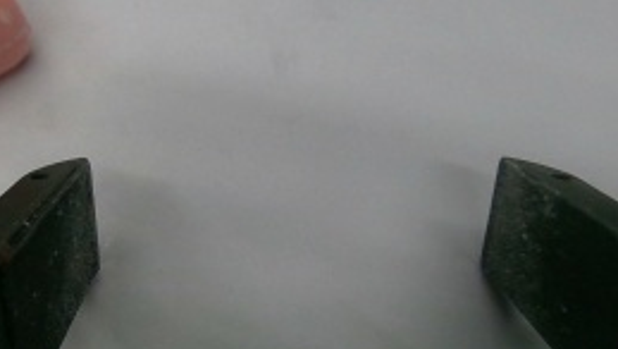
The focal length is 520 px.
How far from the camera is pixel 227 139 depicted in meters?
0.119

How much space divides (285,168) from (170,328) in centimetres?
4.3

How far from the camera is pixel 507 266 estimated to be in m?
0.093

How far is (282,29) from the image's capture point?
0.134 metres

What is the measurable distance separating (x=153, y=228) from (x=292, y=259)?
3.0 centimetres

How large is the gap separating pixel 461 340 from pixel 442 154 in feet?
0.137

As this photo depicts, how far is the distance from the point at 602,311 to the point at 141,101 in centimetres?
9.7

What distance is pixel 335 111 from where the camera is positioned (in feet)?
0.413

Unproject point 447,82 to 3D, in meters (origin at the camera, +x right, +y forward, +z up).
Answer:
(0.034, 0.134, 0.023)

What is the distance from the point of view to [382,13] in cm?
14.0

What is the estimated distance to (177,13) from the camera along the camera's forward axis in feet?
0.431

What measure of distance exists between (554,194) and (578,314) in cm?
1.7

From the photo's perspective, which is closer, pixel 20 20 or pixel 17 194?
pixel 17 194

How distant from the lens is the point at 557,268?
82mm

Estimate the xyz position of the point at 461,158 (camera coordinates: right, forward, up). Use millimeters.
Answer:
(35, 126, 4)

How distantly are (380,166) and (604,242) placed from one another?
0.055 metres

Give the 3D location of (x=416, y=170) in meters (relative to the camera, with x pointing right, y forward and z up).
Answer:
(0.024, 0.123, 0.001)

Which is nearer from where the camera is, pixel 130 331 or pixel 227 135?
pixel 130 331

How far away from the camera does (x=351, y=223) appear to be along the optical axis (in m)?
0.115

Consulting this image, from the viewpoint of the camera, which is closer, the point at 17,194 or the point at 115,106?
the point at 17,194

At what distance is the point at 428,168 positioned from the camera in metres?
0.123

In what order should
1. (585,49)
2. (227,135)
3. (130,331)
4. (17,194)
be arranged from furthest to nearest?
(585,49) → (227,135) → (130,331) → (17,194)

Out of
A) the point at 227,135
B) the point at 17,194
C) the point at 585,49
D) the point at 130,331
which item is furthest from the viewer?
the point at 585,49
